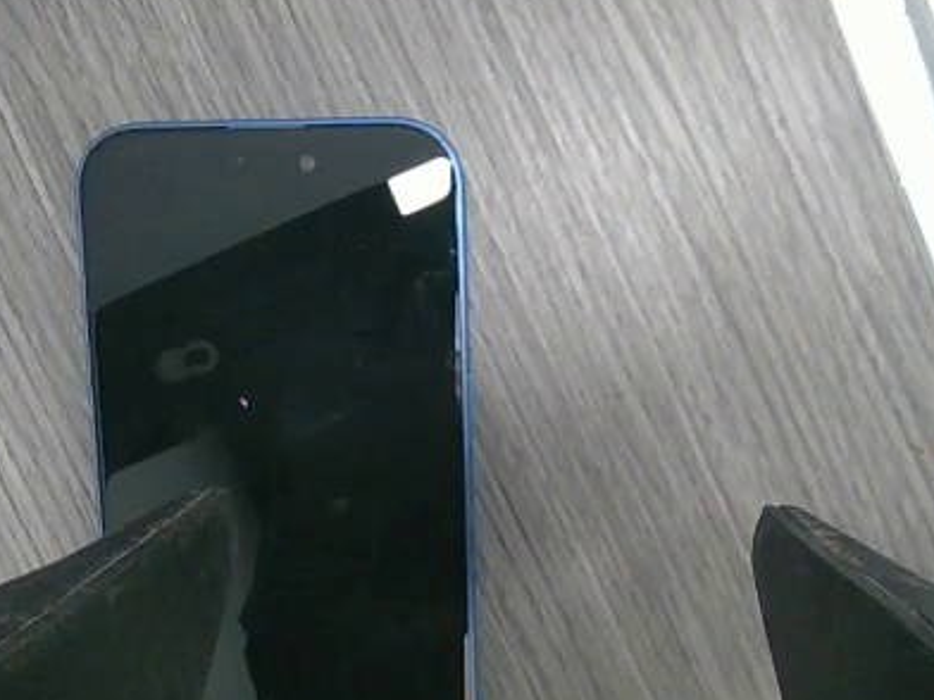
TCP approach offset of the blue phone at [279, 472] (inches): 1.1
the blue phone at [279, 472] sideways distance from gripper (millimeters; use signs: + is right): -42
